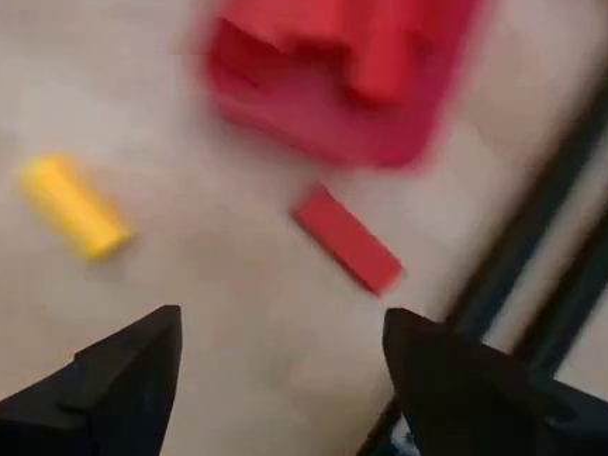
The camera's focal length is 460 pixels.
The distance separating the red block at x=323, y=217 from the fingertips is 0.178 metres.
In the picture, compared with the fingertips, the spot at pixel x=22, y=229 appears higher.
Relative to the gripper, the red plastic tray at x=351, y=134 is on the right.
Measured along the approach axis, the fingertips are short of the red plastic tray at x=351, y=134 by 0.175 metres.
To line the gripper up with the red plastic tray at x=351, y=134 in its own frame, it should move 0.051 metres right and 0.022 metres up.
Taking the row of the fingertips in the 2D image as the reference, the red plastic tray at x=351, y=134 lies above it.
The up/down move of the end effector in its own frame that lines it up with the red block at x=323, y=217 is 0.028 metres down.
